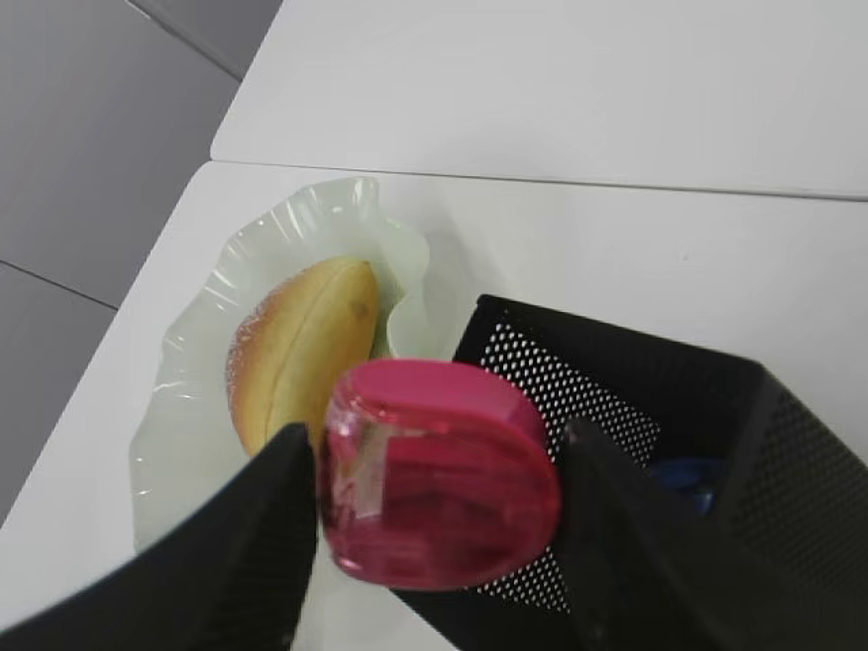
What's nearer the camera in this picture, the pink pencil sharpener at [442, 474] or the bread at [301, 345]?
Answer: The pink pencil sharpener
